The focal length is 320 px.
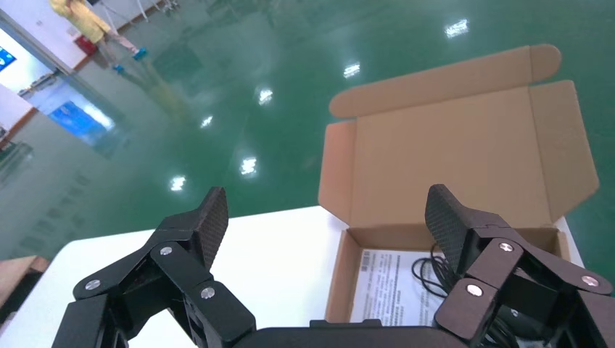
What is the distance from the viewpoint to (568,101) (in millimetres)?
325

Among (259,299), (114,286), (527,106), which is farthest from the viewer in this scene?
(259,299)

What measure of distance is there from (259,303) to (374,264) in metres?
0.204

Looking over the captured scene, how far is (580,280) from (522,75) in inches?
14.38

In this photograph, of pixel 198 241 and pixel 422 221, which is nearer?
pixel 198 241

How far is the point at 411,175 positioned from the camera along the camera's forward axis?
0.409 m

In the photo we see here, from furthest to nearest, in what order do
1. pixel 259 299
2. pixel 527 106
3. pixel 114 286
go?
pixel 259 299 → pixel 527 106 → pixel 114 286

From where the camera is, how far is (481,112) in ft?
1.278

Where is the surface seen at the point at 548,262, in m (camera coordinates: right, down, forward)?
(0.072, 0.026, 0.094)

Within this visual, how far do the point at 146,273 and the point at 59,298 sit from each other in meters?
0.925

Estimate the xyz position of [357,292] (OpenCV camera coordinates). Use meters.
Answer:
(0.064, 0.156, 0.427)

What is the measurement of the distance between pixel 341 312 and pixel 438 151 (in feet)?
0.783

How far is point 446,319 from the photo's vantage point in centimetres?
7.2

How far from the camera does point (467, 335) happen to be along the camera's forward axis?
2.66 inches

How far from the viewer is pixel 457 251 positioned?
119mm

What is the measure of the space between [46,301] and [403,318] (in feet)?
2.917

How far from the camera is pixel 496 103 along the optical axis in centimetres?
38.4

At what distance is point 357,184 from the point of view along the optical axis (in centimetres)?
44.9

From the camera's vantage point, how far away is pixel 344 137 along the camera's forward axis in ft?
1.571

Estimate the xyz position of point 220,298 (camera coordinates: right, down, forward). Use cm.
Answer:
(-2.2, 3.0, 7.9)

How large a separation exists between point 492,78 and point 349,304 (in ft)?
1.113

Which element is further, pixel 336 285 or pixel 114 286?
pixel 336 285
